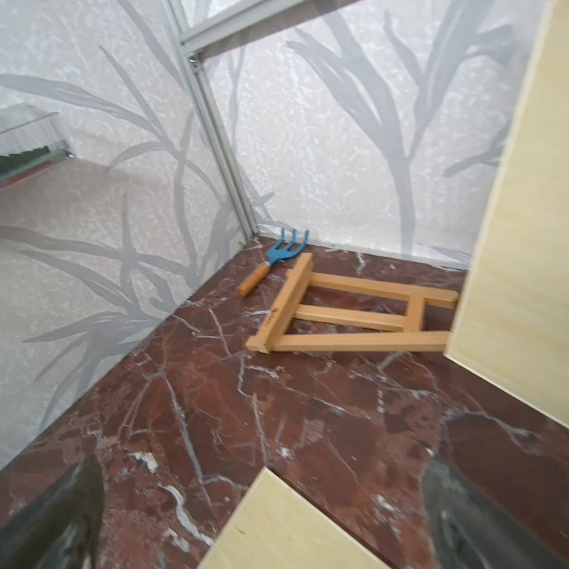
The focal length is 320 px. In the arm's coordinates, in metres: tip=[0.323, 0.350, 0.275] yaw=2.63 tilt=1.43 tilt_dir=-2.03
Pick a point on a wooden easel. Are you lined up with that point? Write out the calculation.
Wooden easel: at (400, 336)
Spot straight below the gripper: below the image
Offset right in the image ≈ 0.103 m
Offset up in the image ≈ 0.244 m
Image right, in the arm's axes = (cos(yaw), sin(yaw)) = (cos(2.63), sin(2.63)) = (-0.872, 0.490)
Image up, in the arm's axes = (-sin(yaw), cos(yaw)) = (-0.490, -0.872)
Move = offset right · image right + offset up · image up = 0.103 · (-0.872, 0.490) + 0.244 · (-0.490, -0.872) = (-0.209, -0.162) m
Goal = tip + move = (0.323, 0.350) + (-0.209, -0.162) = (0.114, 0.188) m
Distance to move = √((-0.209)² + (-0.162)²) = 0.264 m
Lined up (within 0.02 m)? 0.264 ≥ 0.02, so no
